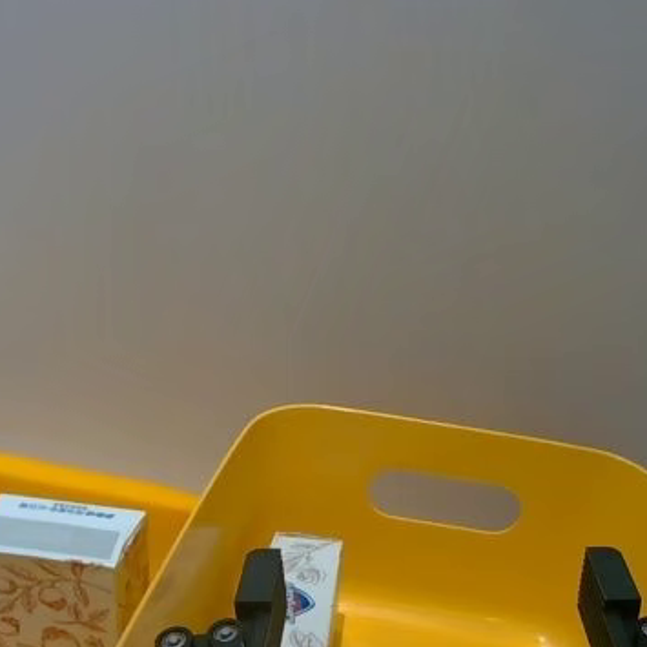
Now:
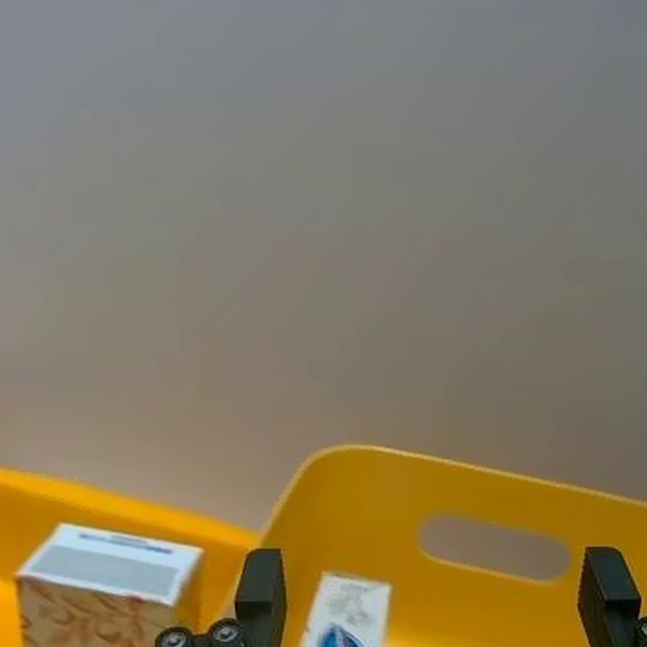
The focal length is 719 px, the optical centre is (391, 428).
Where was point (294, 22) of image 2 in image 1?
out of view
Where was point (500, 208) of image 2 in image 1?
[435, 158]
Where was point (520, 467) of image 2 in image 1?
[470, 421]
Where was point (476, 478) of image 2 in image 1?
[423, 432]
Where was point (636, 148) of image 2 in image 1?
[567, 92]
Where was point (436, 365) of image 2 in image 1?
[380, 321]
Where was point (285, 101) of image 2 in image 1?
[210, 54]
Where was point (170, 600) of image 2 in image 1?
[113, 563]
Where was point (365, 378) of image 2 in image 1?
[310, 338]
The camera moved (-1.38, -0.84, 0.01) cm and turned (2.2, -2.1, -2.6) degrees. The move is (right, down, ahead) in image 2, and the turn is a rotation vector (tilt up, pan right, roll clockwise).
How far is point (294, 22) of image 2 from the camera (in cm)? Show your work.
In image 1: out of view, so can't triangulate
Depth ≈ 32.2 cm
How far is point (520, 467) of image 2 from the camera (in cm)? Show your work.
In image 1: (470, 421)
Lens distortion: small
Without the rotation = (470, 421) rotated by (-2.2, 2.1, 2.6) degrees = (496, 453)
Parallax in x = 496 − 520 = -24 px
Pixels from centre = 496 − 391 = 105 px
Depth = (focal length × move right − pixels from centre × move ahead) ÷ parallax = (719 × (-1.38) − 105 × 0.01) ÷ (-24) = (-992.22 − 1.05) ÷ (-24) = -993.27 ÷ (-24) = 41.4 cm
